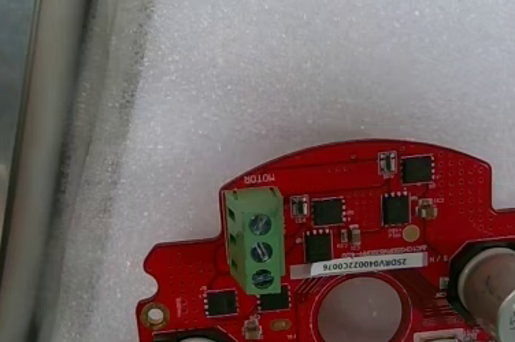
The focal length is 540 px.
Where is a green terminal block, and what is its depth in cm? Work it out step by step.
Location: (255, 226)
Edges: (253, 188), (257, 294)
Apparent size = sqrt((257 - 253)**2 + (294 - 188)**2) = 106 px
Physical size ~ 2.1 cm
Distance from the camera = focal length * physical size / apparent size = 540 * 2.1 / 106 = 10.7 cm
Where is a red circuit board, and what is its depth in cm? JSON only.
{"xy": [456, 201], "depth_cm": 11.5}
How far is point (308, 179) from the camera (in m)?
0.114
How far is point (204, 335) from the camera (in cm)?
11.6
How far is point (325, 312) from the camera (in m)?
0.118
